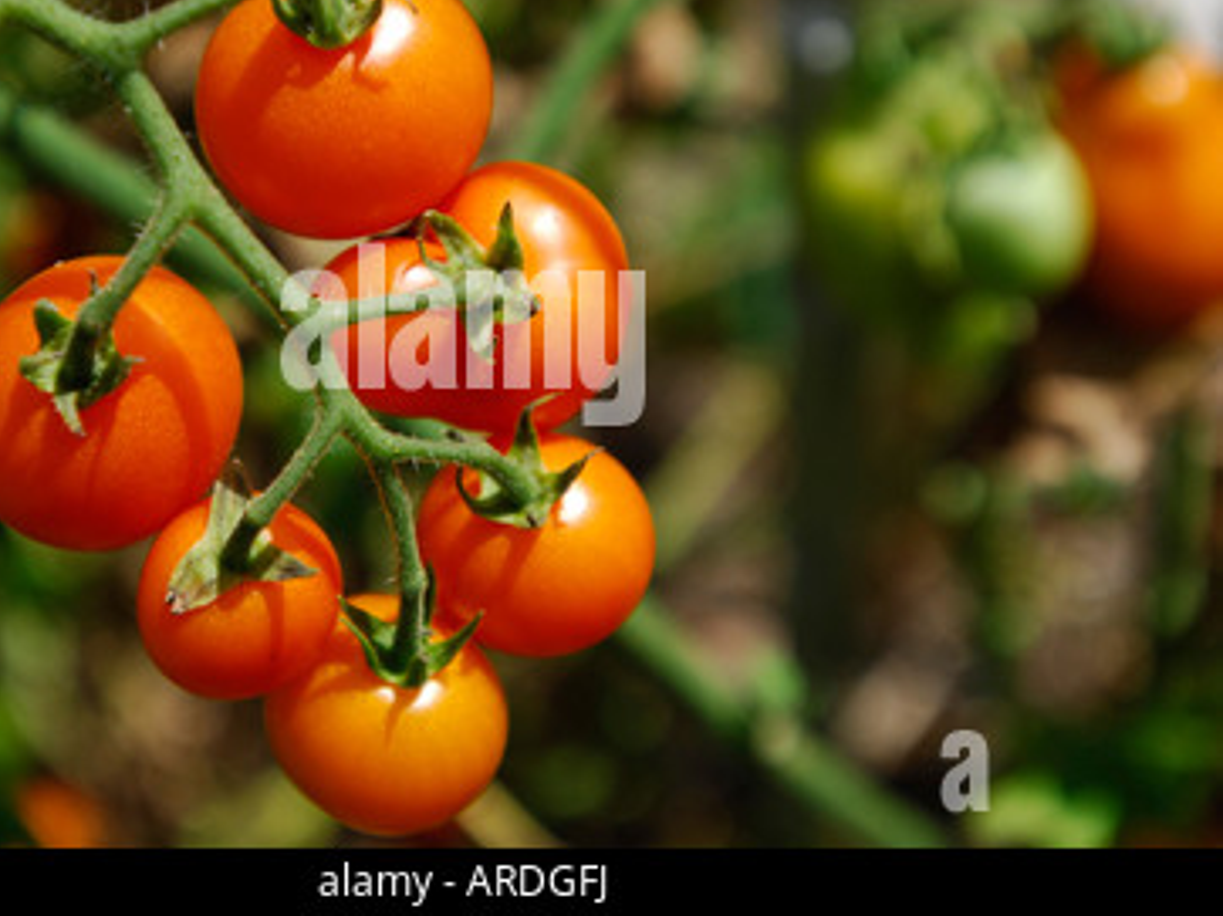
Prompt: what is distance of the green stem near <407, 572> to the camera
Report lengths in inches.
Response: 8.2in

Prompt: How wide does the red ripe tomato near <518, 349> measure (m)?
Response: 0.028m

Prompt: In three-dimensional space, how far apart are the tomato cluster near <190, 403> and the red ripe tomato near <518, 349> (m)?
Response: 0.030m

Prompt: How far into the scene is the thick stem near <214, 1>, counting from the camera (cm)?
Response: 20.2cm

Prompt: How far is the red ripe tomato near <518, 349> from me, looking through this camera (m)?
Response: 0.212m

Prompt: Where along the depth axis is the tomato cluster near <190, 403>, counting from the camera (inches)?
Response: 8.3in

